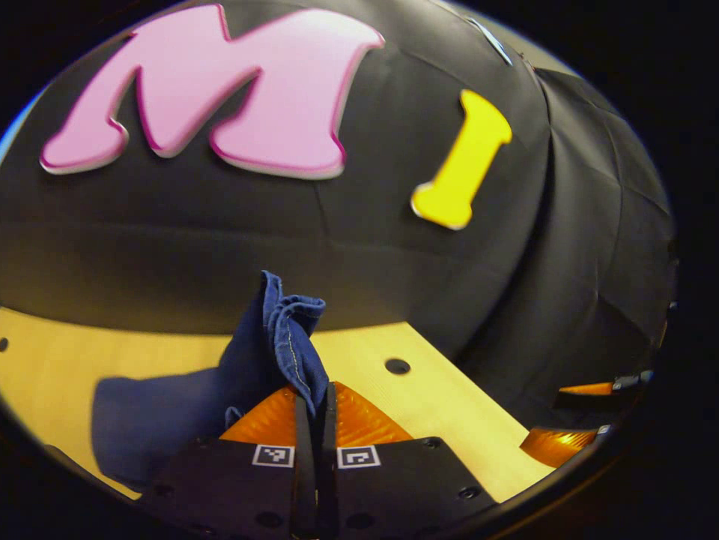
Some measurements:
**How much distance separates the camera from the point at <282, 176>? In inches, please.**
approximately 9.0 in

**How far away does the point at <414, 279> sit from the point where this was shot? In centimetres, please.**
approximately 44.4 cm

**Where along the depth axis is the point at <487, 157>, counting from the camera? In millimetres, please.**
approximately 365 mm

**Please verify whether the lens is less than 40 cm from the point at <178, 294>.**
yes

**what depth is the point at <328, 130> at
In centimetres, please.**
approximately 21.8 cm

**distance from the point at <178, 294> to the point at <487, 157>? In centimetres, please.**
approximately 57.6 cm

